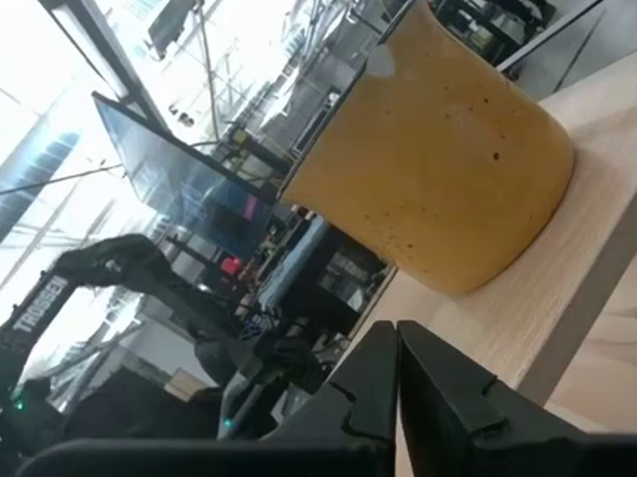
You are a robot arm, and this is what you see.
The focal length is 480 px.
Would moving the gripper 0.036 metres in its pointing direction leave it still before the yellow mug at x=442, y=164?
Yes
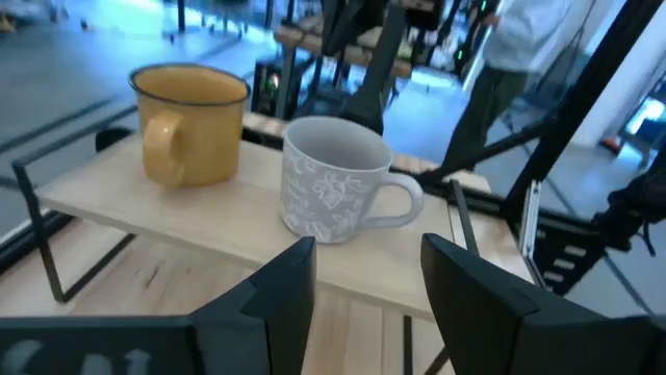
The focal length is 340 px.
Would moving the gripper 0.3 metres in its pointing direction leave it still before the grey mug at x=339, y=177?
No
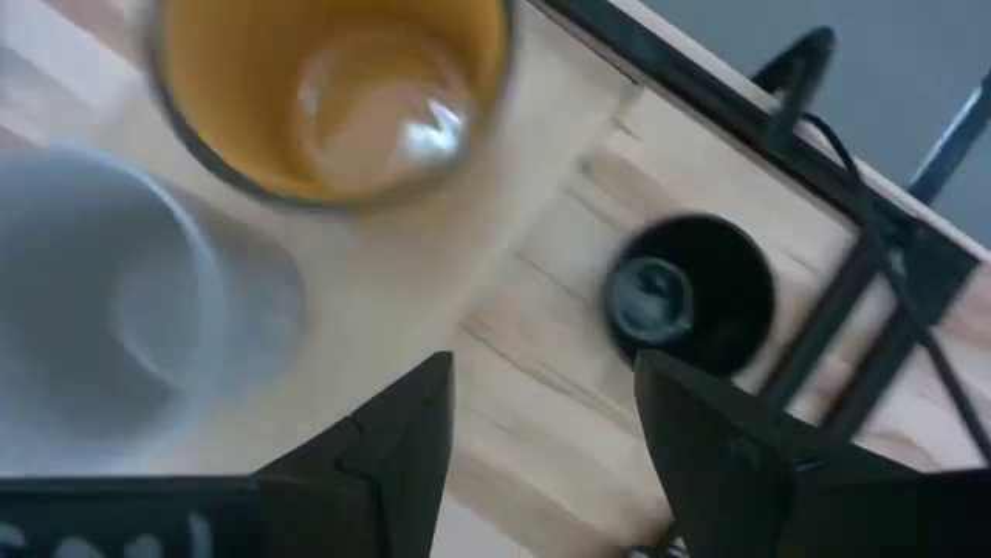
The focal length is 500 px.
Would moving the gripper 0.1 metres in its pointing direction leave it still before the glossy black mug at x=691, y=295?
Yes
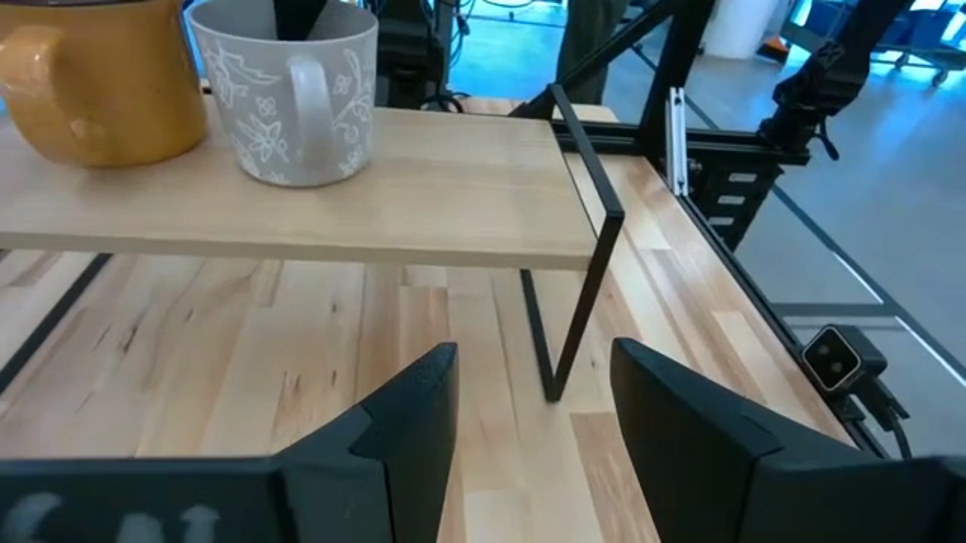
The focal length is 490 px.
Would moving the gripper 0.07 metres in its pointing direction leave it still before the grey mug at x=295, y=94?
Yes
